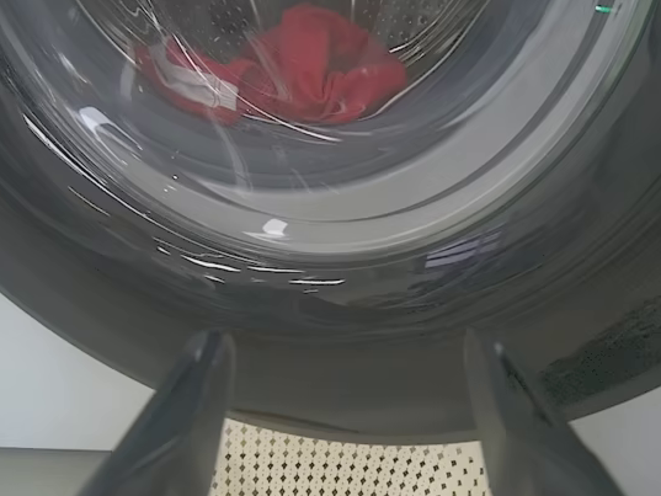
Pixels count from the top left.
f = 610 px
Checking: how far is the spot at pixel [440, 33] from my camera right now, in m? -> around 0.376 m
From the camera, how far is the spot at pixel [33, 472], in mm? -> around 561 mm
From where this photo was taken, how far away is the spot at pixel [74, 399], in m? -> around 0.518 m
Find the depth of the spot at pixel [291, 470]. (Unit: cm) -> around 54.0 cm
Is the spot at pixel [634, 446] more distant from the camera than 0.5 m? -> yes
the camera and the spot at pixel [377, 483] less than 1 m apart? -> yes
